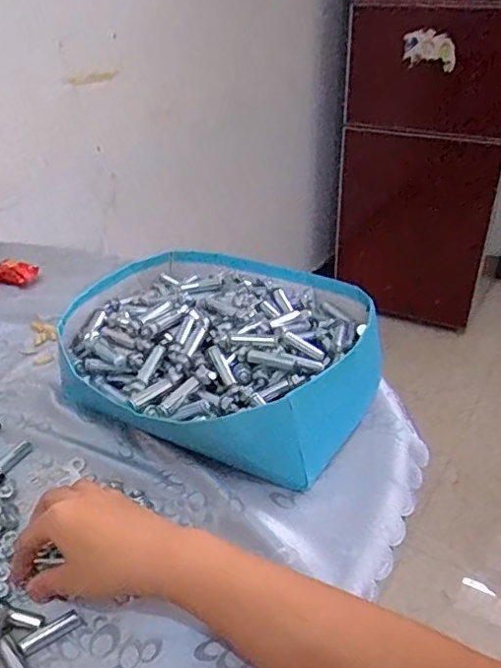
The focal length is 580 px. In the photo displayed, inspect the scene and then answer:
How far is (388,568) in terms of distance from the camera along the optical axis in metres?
0.421

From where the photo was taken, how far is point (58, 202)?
125.8cm

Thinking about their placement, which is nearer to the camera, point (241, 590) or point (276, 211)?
point (241, 590)

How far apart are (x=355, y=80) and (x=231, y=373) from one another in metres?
1.875

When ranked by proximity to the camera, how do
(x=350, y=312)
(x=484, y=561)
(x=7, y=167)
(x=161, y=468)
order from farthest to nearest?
1. (x=484, y=561)
2. (x=7, y=167)
3. (x=350, y=312)
4. (x=161, y=468)

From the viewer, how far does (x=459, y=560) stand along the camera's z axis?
1303 millimetres

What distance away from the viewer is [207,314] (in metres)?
0.557

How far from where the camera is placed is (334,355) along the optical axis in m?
0.527

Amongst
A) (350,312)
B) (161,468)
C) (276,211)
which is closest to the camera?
(161,468)

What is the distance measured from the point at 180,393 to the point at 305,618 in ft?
0.714

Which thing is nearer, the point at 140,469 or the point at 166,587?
the point at 166,587

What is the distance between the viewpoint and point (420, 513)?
1.367m

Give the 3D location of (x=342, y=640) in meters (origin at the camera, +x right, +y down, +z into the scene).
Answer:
(0.055, 0.182, 0.316)

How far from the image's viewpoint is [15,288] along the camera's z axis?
810mm

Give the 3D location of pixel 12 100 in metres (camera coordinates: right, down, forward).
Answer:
(-0.433, -0.415, 1.156)

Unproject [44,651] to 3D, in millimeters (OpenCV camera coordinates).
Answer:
(-136, 210, 358)

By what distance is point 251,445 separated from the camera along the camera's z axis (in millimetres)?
454

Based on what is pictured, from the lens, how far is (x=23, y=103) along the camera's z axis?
116.5 centimetres

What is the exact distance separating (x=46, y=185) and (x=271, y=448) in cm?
96.5

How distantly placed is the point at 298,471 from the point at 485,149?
1.608 metres

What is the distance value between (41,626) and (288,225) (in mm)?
1902

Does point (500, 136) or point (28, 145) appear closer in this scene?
point (28, 145)

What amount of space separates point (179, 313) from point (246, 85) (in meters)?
1.628
